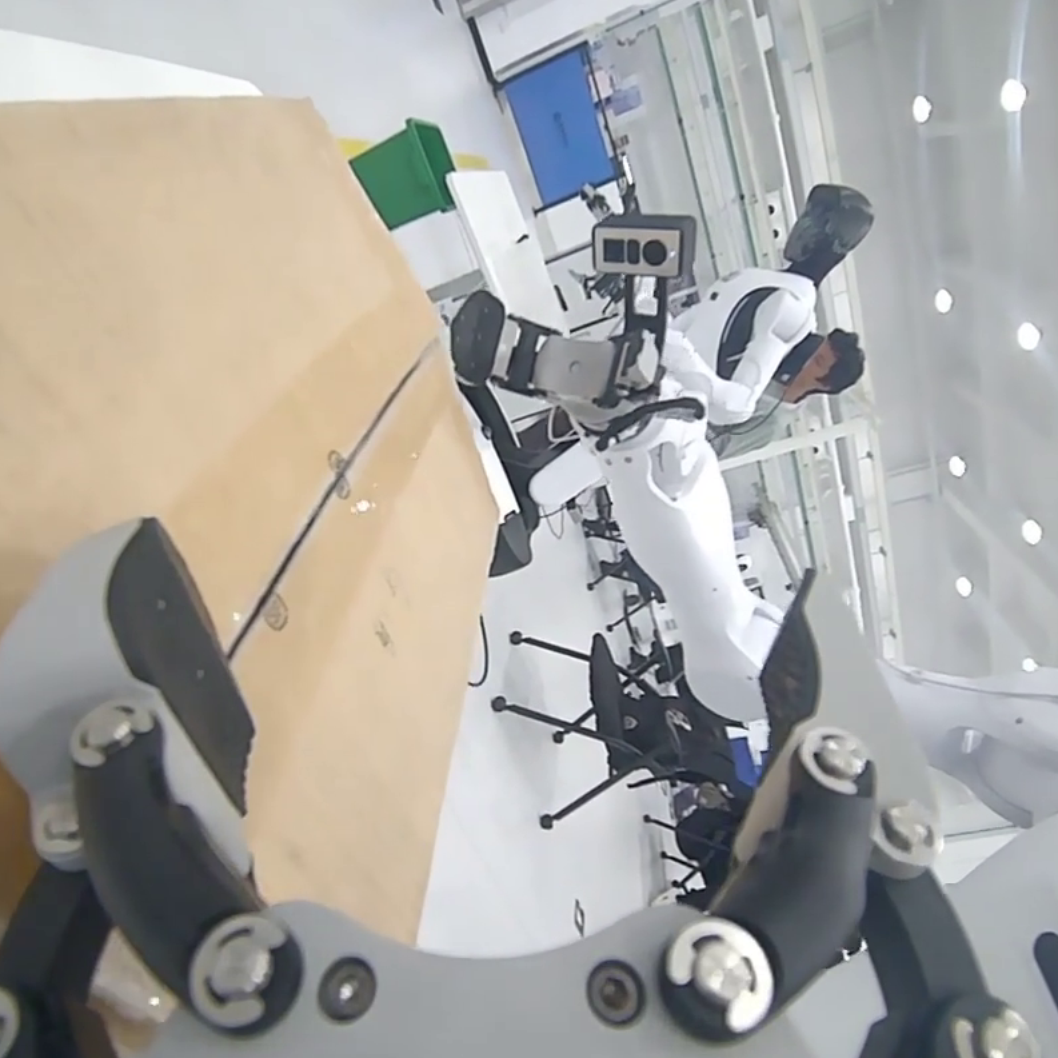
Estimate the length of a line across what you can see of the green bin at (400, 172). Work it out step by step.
True size: about 23.7 cm
Opposite edges: (389, 138), (433, 212)
Size in the image = sqrt((433 - 389)^2 + (212 - 138)^2) = 86 px
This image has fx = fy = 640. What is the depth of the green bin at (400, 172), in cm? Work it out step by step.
Distance from the camera = focal length * true size / size in the image = 640 * 23.7 / 86 = 176.4 cm
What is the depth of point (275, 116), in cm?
24.7
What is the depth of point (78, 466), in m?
0.128
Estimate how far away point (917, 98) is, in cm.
473.2
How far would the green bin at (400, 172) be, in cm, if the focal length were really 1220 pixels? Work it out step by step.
Distance from the camera = focal length * true size / size in the image = 1220 * 23.7 / 86 = 336.2 cm
